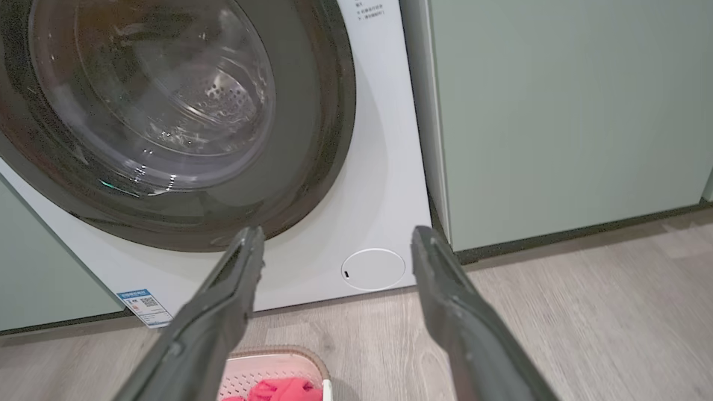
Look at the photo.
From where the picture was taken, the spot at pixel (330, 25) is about 37 centimetres away.
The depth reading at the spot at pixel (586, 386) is 54 centimetres.
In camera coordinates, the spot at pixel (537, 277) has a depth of 69 centimetres.
